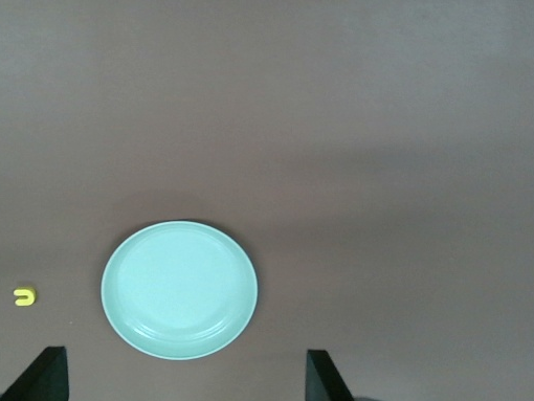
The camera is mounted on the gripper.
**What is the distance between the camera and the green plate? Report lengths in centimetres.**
approx. 53.7 cm

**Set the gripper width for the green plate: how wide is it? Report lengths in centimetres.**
approx. 19.9 cm

